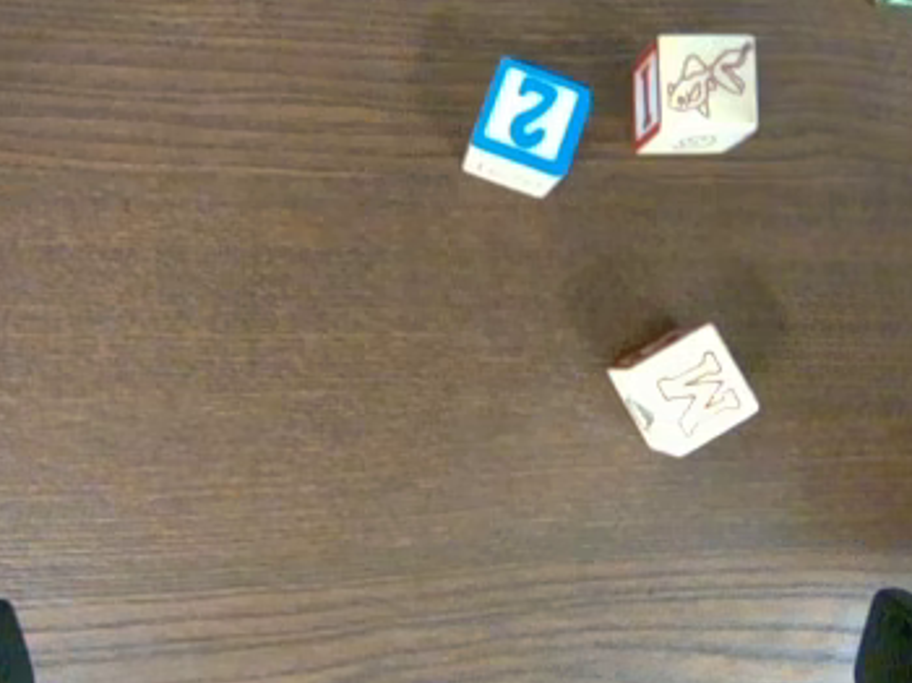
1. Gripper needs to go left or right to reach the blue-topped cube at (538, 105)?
Confirmed: right.
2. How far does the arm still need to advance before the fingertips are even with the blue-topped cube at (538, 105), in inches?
Around 7.4 inches to go.
